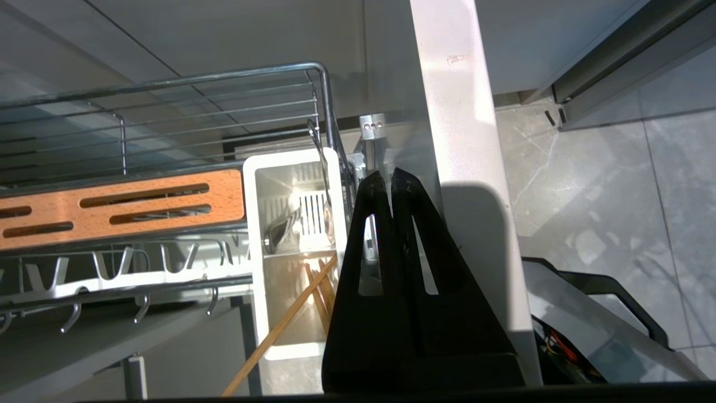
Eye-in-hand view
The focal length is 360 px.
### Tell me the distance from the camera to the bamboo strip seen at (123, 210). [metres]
~0.310 metres.

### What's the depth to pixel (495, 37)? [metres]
~0.561 metres.

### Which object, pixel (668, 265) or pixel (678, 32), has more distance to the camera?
Pixel (668, 265).

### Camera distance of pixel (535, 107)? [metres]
~0.868 metres.

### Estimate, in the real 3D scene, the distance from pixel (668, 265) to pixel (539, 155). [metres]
~0.385 metres.

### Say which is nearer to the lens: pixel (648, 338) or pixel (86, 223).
Pixel (86, 223).

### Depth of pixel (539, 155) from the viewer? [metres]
~0.859 metres.

